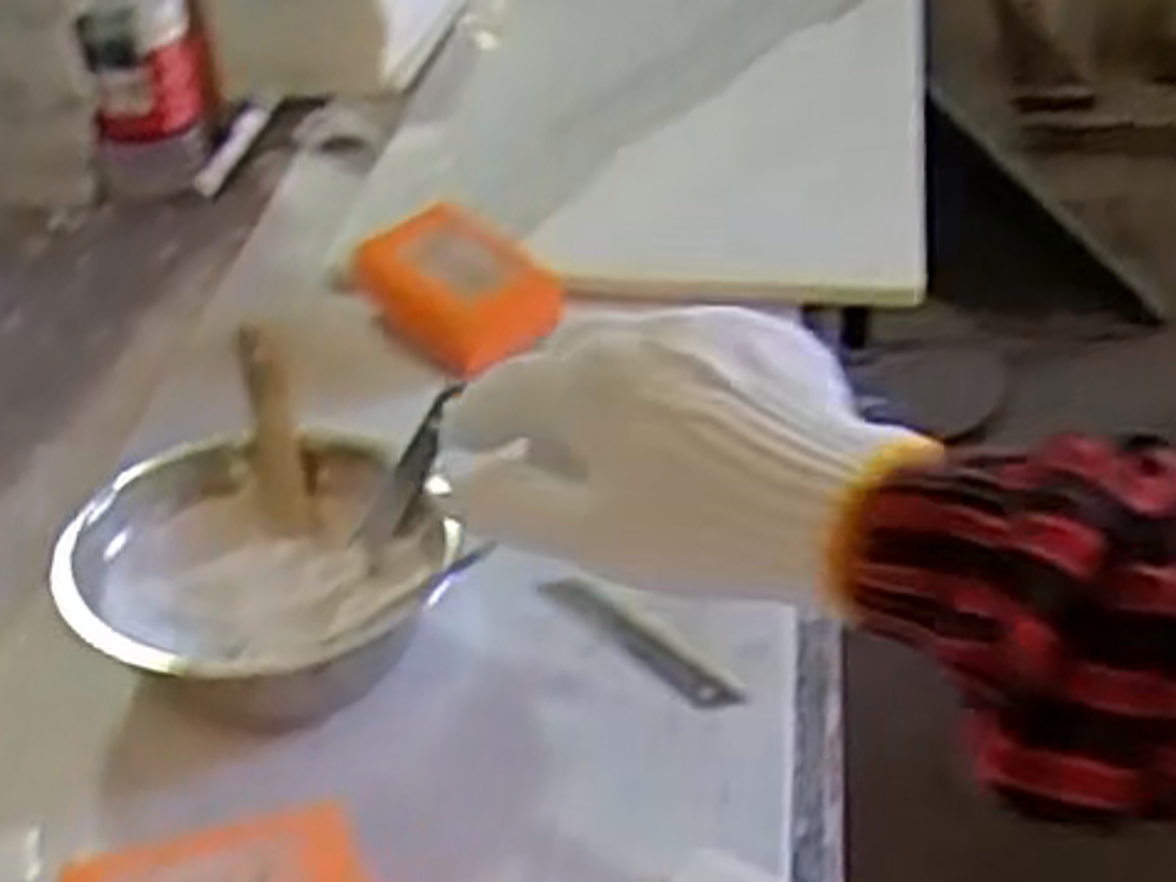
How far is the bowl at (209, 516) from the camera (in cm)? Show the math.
Opposite edges: (48, 570), (467, 544)
Real size ~ 16.0 cm
Size in pixels = sqrt((467 - 48)**2 + (570 - 544)**2) = 420 px
Focal length ~ 1700 px
Depth = focal length * real size / size in pixels = 1700 * 16.0 / 420 = 64.8 cm
